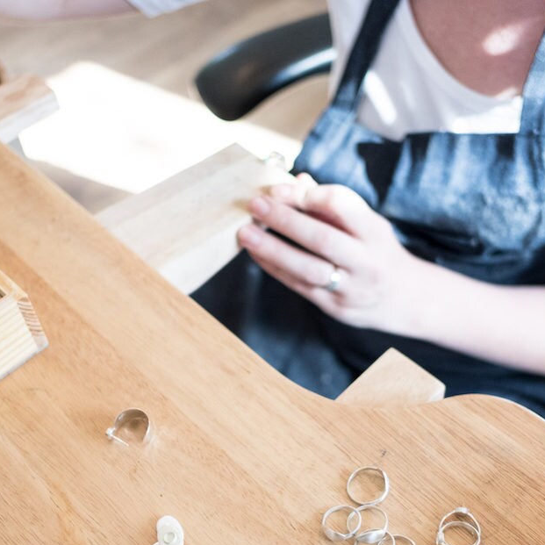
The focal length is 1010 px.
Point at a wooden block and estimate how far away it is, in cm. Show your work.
Pixel: (192, 216)
Edges: (135, 252), (276, 165)
Apparent span = √((276 - 135)² + (252 - 165)²) = 166 px
Physical span ≈ 11.1 cm
Depth = focal length · physical span / apparent span = 1010 · 11.1 / 166 = 67.5 cm
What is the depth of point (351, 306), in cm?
73.0
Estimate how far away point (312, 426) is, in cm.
57.0
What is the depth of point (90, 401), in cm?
58.1
